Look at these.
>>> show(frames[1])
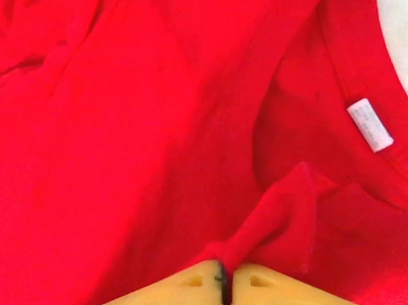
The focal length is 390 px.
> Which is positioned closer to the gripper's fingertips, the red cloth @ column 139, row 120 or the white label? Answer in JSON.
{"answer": "white label"}
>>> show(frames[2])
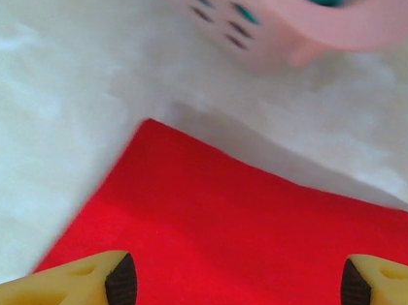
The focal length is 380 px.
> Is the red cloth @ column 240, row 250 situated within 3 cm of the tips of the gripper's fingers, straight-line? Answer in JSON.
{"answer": false}
